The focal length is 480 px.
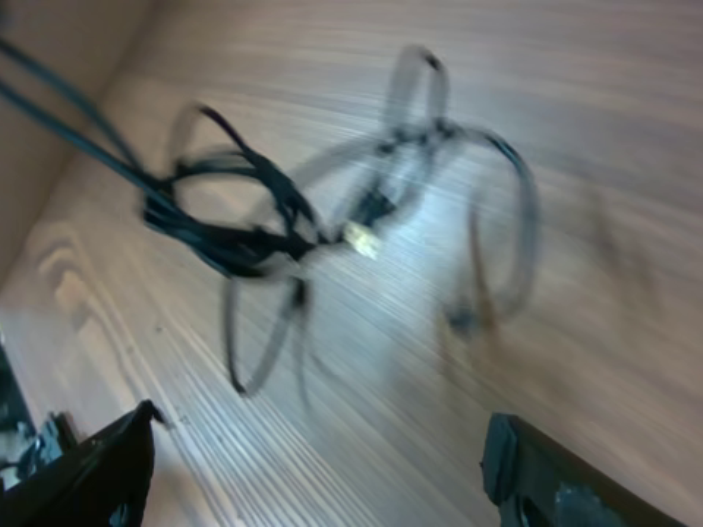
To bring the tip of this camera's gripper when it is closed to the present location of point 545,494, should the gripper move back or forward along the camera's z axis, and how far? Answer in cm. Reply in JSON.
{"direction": "back", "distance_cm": 2.0}

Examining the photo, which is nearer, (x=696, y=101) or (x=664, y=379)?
(x=664, y=379)

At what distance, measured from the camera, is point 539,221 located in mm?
341

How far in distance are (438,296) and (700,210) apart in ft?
0.557

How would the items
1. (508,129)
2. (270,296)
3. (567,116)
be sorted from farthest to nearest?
(270,296), (508,129), (567,116)

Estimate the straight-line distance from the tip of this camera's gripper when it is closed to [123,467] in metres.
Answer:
0.037

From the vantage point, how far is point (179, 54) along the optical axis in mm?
716

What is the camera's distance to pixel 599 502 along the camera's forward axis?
63 millimetres

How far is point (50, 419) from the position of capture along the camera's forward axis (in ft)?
1.918

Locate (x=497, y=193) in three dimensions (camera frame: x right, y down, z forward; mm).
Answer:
(110, -53, 365)

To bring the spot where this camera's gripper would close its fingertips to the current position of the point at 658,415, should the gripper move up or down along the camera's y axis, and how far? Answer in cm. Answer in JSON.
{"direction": "down", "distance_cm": 5.0}

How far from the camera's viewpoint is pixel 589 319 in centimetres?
30.6

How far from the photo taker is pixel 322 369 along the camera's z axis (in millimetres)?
403

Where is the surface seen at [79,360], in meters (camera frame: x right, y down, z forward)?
(-0.368, 0.132, 0.621)

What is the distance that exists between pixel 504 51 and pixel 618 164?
14.2 cm

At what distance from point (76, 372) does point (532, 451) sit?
0.681m

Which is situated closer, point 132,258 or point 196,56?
point 132,258

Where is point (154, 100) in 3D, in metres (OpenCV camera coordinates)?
(-0.306, -0.254, 0.719)

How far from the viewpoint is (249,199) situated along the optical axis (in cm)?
52.0

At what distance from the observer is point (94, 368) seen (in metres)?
0.599

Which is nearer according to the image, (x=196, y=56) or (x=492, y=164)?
(x=492, y=164)

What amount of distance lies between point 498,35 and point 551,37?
0.045m

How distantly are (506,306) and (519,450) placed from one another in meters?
0.265

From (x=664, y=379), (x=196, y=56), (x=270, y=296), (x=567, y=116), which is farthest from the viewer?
(x=196, y=56)

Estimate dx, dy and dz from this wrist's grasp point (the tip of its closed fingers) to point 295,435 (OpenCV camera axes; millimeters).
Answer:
(-43, 111, 305)

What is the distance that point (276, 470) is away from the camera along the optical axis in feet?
1.310

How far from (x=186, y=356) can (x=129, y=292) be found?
0.159 meters
